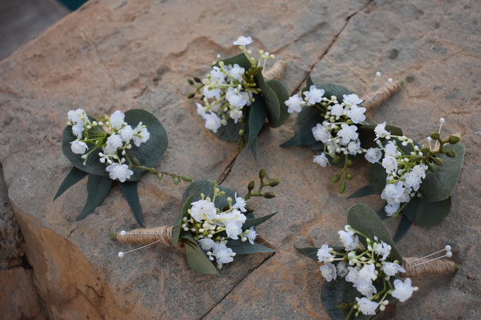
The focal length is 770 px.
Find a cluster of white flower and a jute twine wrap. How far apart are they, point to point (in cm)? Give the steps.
Cluster of white flower: at (364, 271), depth: about 57.5 cm
Jute twine wrap: at (146, 235), depth: about 63.0 cm
Difference in the image plane: about 17.2 cm
Depth difference = 63.0 - 57.5 = 5.5 cm
Distance = sqrt(difference in the image plane^2 + depth difference^2) = sqrt(17.2^2 + 5.5^2) = 18.1 cm
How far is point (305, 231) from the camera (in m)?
0.651
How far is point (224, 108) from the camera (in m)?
0.682
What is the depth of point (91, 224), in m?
0.660
